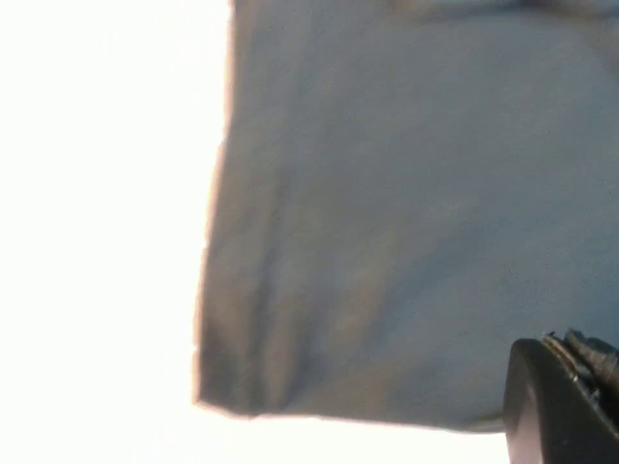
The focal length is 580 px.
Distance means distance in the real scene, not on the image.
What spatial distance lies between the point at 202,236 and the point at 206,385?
2.09 inches

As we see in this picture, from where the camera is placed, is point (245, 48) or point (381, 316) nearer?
point (245, 48)

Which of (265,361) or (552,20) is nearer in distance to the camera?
(552,20)

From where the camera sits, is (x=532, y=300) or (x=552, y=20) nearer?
(x=552, y=20)

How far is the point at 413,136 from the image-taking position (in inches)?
7.18

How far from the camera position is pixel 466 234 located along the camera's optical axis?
192 millimetres

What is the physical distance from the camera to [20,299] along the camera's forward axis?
188 millimetres

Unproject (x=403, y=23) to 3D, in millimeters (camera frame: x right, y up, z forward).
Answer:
(28, 62, 174)

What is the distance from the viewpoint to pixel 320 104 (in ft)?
0.585

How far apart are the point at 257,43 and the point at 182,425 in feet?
0.426

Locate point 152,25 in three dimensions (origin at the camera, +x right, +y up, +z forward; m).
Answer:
(-0.044, 0.059, 0.169)

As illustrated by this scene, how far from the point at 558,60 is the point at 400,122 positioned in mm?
53

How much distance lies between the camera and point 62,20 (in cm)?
16.7

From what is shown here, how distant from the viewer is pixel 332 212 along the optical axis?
187mm

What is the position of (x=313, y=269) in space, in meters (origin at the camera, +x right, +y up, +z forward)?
(0.001, -0.012, 0.192)

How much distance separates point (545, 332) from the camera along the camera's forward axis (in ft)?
0.672

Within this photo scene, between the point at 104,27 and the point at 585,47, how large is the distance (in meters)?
0.144

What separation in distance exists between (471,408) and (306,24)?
144 mm

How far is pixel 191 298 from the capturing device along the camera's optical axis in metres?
0.192

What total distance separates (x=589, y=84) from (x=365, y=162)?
7.5cm

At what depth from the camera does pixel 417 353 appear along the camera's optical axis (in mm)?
203
